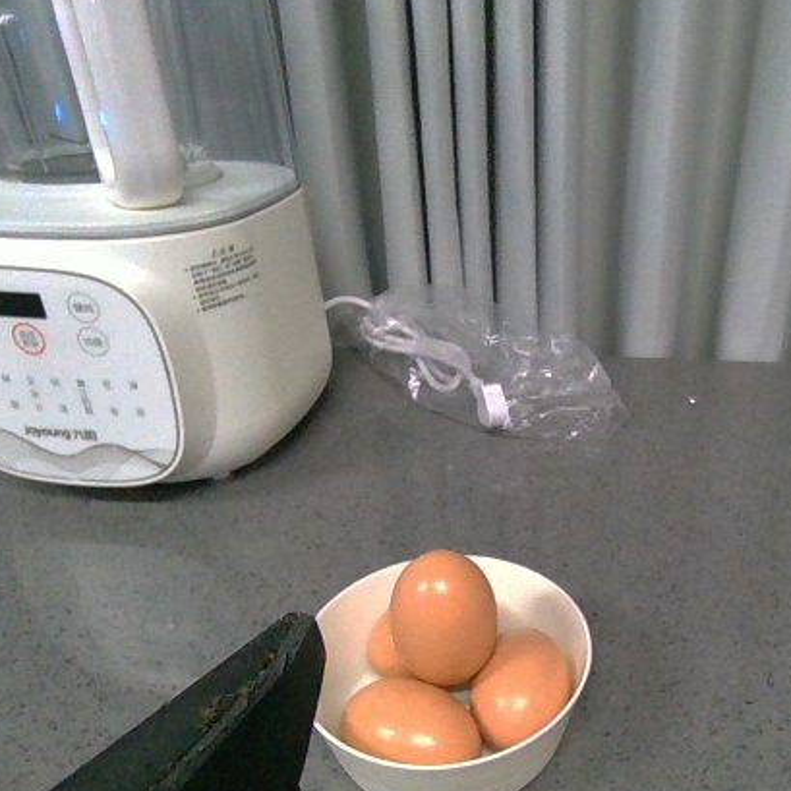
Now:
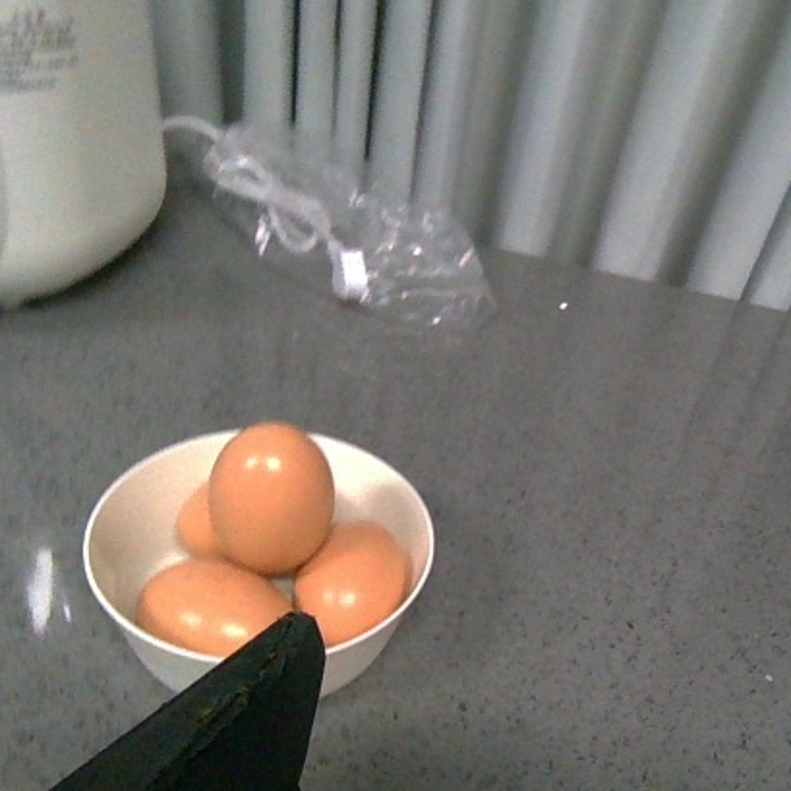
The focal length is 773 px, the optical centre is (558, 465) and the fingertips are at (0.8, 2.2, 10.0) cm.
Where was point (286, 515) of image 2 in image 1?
[456, 631]
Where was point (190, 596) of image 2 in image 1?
[383, 712]
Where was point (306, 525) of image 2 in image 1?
[475, 638]
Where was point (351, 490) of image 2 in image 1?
[510, 601]
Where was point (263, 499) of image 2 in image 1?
[436, 619]
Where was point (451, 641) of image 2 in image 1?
[620, 736]
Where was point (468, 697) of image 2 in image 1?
[642, 789]
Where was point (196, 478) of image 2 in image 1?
[378, 607]
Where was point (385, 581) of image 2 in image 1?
[551, 683]
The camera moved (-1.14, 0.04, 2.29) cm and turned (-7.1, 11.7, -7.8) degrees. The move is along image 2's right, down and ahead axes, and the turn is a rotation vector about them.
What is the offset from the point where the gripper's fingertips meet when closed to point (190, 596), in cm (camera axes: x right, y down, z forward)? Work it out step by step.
In image 1: (383, 712)
Lens distortion: small
Corrected for the turn = (383, 712) rotated by (7.1, -11.7, 7.8) degrees = (187, 586)
Disparity in y = 586 - 596 = -10 px
Pixels from centre = 586 - 465 = 121 px
Depth = (focal length * move down - pixels from centre * move ahead) / disparity = (773 * 0.04 - 121 * 2.29) / (-10) = (30.92 - 277.09) / (-10) = -246.17 / (-10) = 24.6 cm
Right of the camera = (x - centre x) * depth / focal length = (190 - 558) * 24.6 / 773 = -11.7 cm
Down from the camera = (y - centre y) * depth / focal length = (596 - 465) * 24.6 / 773 = 4.2 cm
Offset = (right, down, depth) - fingertips = (-11.7, 4.2, 24.6) - (0.8, 2.2, 10.0) = (-12.5, 2.0, 14.6) cm
Between the fingers? no
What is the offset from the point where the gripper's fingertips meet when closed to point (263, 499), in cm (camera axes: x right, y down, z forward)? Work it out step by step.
In image 1: (436, 619)
Lens distortion: small
Corrected for the turn = (436, 619) rotated by (7.1, -11.7, 7.8) degrees = (256, 498)
Disparity in x = 256 - 263 = -7 px, too small to triangulate
Estimated depth ≈ 25.8 cm
Right of the camera = (x - centre x) * depth / focal length = (263 - 558) * 25.8 / 773 = -9.8 cm
Down from the camera = (y - centre y) * depth / focal length = (499 - 465) * 25.8 / 773 = 1.1 cm
Offset = (right, down, depth) - fingertips = (-9.8, 1.1, 25.8) - (0.8, 2.2, 10.0) = (-10.6, -1.1, 15.8) cm
Between the fingers? no
